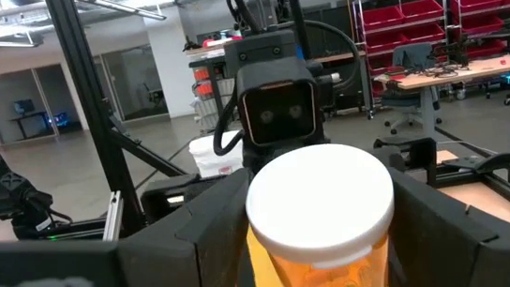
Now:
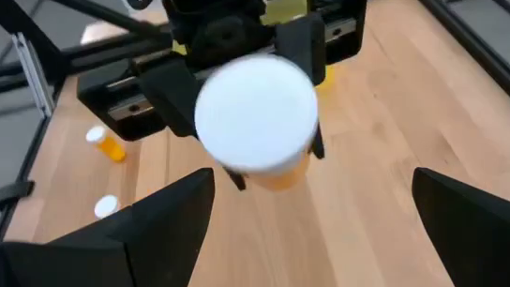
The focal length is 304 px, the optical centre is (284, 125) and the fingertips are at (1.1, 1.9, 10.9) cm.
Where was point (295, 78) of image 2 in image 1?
[365, 157]
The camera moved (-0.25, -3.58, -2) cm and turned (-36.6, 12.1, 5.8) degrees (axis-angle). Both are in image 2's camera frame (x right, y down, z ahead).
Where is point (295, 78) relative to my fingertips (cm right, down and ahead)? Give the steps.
Match in image 1: (365, 157)
Lens distortion: small
With the camera's turn undone = (365, 157) rotated by (36.6, -12.1, -5.8) degrees = (296, -59)
Parallax in y = -59 - 78 = -137 px
Pixels from centre = -59 - 125 = -184 px
Depth = (focal length * move down - pixels from centre * move ahead) / parallax = (304 * (-3.58) - (-184) * (-2)) / (-137) = (-1088.32 - 368) / (-137) = -1456.32 / (-137) = 10.6 cm
Right of the camera = (x - centre x) * depth / focal length = (295 - 284) * 10.6 / 304 = 0.4 cm
Down from the camera = (y - centre y) * depth / focal length = (78 - 125) * 10.6 / 304 = -1.6 cm
Offset = (right, down, depth) - fingertips = (0.4, -1.6, 10.6) - (1.1, 1.9, 10.9) = (-0.7, -3.5, -0.3) cm
If I closed now, would that point be between the fingertips? no
